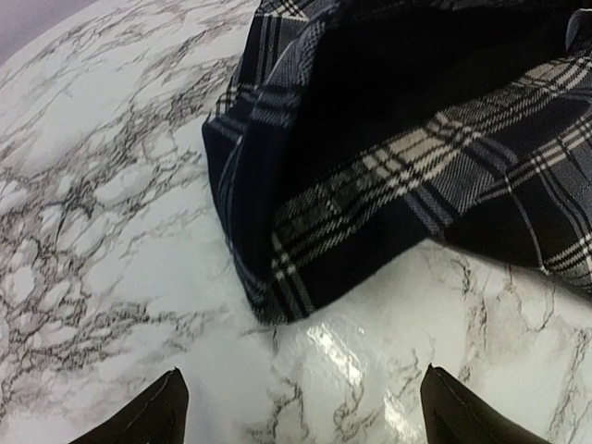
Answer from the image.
Input: Which is the more distant of point <414, 378> and point <36, 173>?
Output: point <36, 173>
Input: Can you tell me whether point <348, 179> or point <462, 278> is closer to the camera?
Output: point <348, 179>
Input: For this image, determine the depth of point <427, 281>. (Unit: meters) No need to be exact.
Output: 0.14 m
Input: What's the depth to point <43, 189>, in meters? No need to be exact.
Output: 0.16 m
